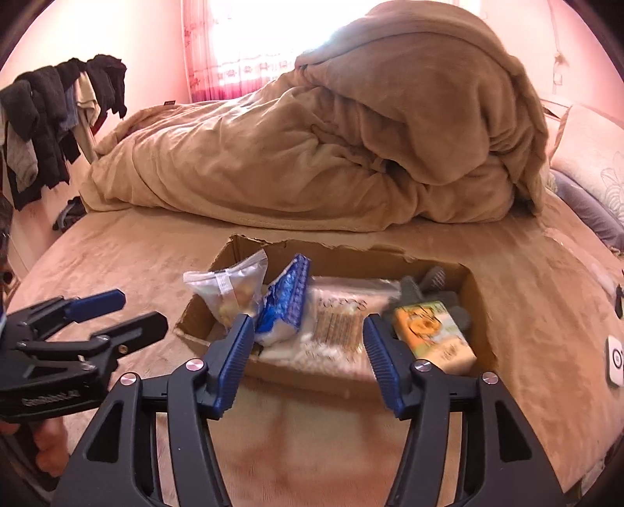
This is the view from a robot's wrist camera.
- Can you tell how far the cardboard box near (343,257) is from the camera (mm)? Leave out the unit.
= 233
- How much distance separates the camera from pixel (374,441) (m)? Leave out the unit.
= 0.147
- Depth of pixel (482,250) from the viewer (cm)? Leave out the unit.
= 32.9
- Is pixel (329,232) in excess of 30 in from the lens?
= no
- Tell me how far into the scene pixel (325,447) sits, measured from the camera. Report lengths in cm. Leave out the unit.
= 14.7
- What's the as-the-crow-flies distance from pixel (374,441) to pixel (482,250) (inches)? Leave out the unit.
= 13.4
